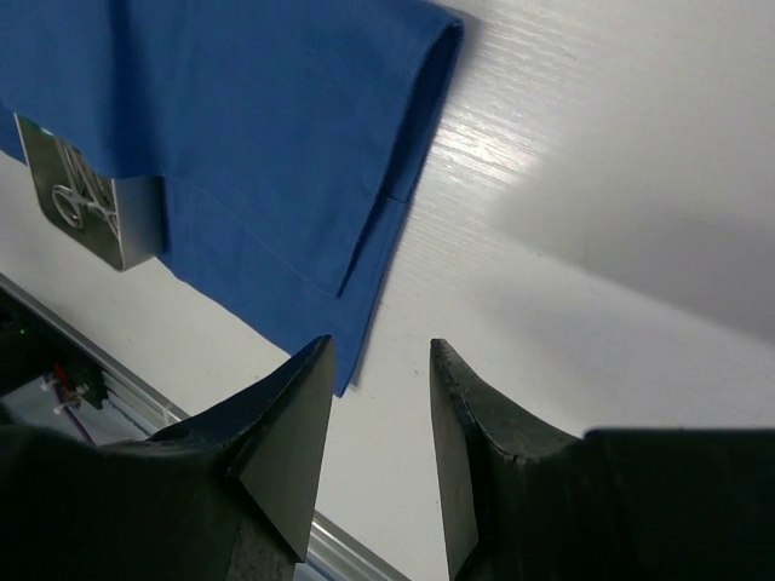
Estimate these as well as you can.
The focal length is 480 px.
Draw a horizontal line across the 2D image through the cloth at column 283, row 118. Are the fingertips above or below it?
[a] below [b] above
a
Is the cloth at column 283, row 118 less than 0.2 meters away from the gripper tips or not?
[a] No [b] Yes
b
